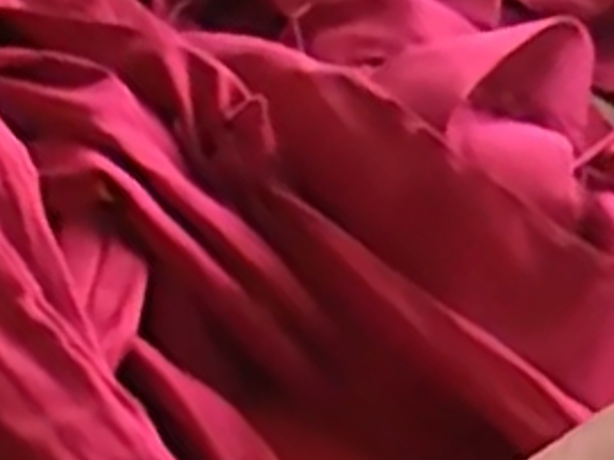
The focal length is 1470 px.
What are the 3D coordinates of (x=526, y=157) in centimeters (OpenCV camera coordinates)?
(6.9, -2.3, 45.7)

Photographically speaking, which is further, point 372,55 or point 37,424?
point 372,55

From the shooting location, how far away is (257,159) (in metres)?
0.470

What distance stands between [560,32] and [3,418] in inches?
9.58

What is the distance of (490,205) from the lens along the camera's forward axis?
44.8cm

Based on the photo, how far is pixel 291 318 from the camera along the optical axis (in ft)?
1.494

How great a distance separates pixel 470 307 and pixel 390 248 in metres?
0.030

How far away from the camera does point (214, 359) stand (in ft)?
1.484

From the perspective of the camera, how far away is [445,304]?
17.33 inches

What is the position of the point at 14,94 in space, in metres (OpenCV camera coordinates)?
(-0.090, -0.042, 0.455)

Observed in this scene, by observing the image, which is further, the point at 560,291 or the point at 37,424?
the point at 560,291

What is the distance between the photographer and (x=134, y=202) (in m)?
0.441

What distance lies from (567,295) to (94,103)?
15.6 cm

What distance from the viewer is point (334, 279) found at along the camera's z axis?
45.1cm

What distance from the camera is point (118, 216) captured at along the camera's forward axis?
0.439 meters

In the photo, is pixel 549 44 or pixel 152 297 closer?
pixel 152 297

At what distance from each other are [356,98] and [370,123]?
0.012 m

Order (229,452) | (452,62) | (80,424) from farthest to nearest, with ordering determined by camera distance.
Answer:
(452,62) → (229,452) → (80,424)

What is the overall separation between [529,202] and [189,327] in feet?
0.364

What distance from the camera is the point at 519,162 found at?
455 mm

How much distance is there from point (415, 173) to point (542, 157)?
41 millimetres

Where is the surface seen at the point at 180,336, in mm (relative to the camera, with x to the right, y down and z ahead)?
(-39, 32, 451)

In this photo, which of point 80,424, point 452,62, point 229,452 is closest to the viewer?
point 80,424
